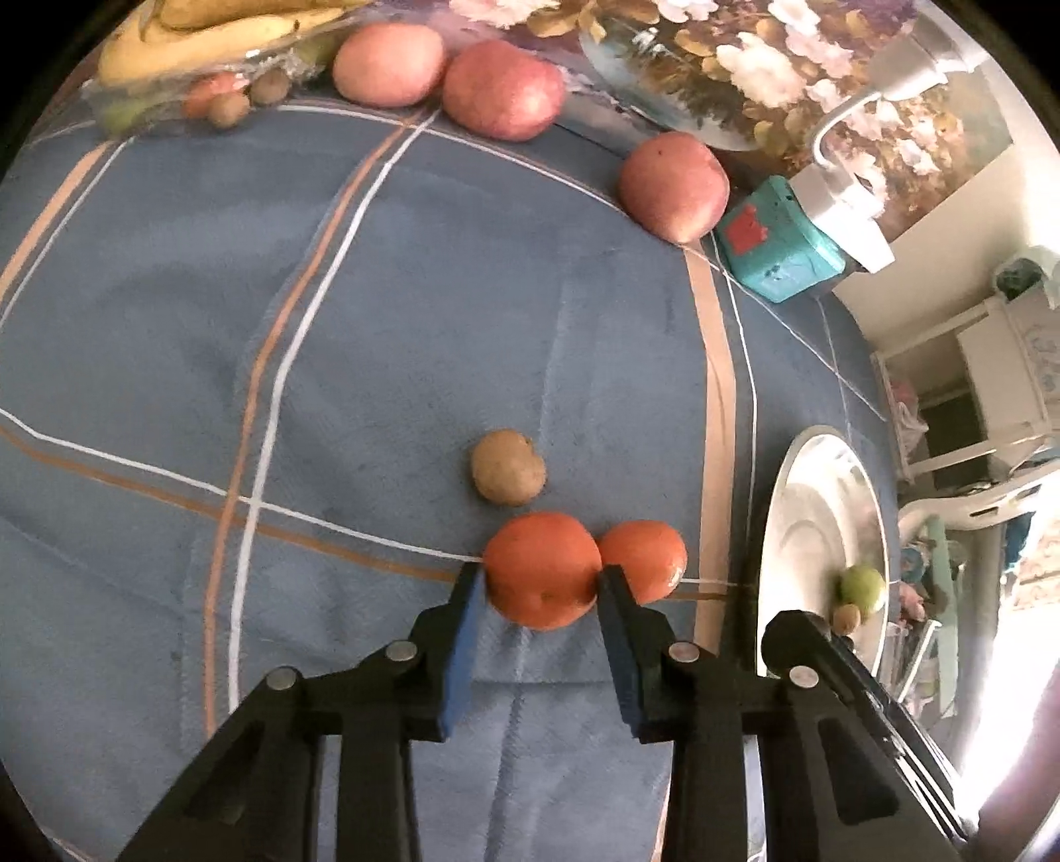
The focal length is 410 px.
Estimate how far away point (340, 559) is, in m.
0.120
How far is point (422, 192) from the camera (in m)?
0.162
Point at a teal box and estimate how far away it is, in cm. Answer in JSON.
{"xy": [778, 252], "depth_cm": 24.0}
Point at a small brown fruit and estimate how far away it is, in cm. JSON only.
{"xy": [505, 465], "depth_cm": 13.3}
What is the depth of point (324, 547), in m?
0.119
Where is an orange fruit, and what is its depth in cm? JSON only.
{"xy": [542, 561], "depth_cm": 12.0}
